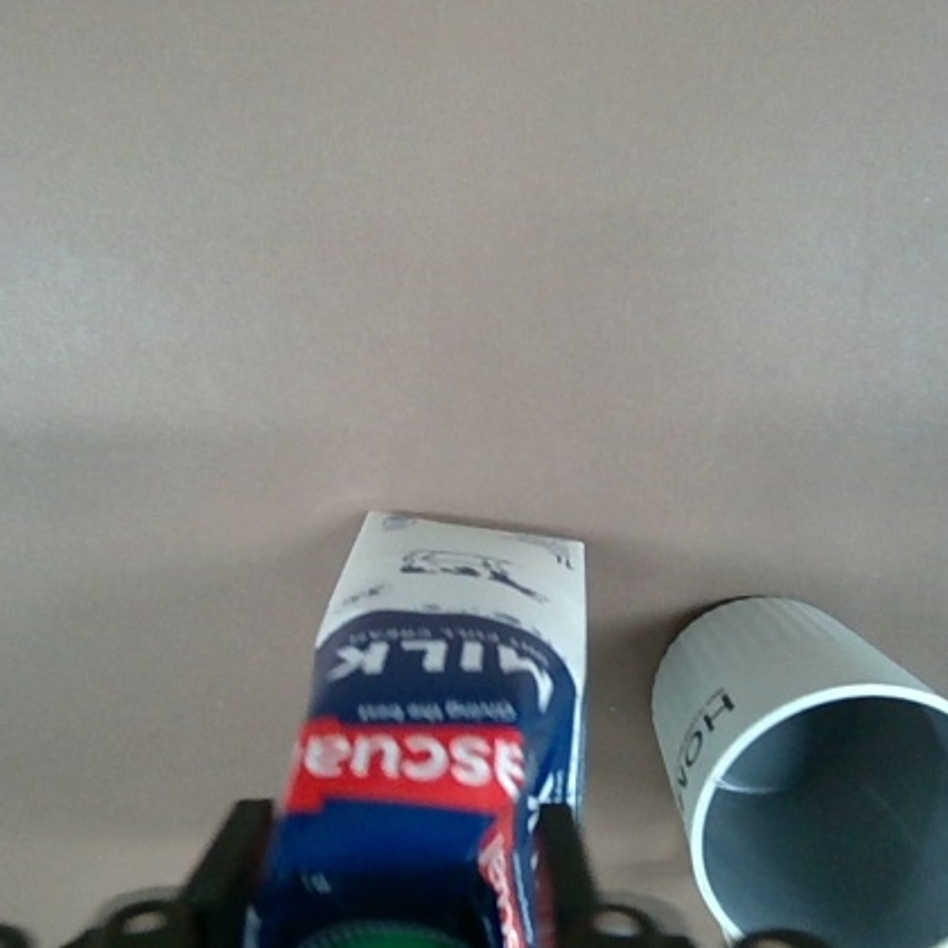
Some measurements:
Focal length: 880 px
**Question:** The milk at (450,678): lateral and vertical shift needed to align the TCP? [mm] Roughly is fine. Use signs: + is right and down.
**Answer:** 9, -36

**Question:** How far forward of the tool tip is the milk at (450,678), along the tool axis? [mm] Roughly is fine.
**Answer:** 13

